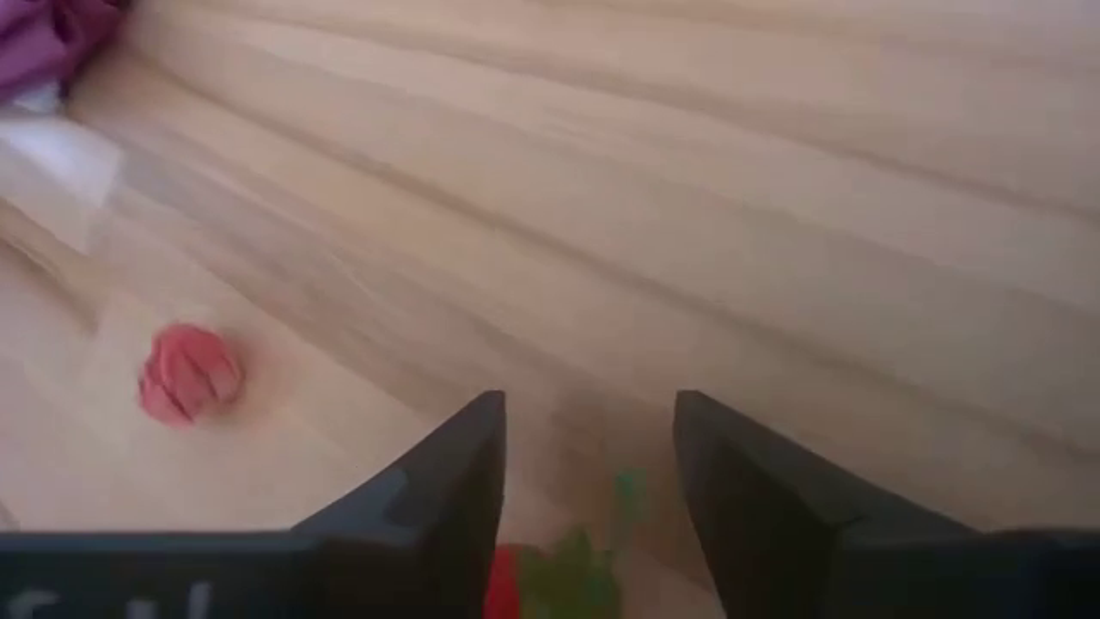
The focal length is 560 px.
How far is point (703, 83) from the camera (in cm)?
12.1
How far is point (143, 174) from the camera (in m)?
0.197
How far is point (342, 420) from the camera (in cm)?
14.5
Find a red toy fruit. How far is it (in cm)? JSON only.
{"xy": [193, 375], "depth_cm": 14.9}
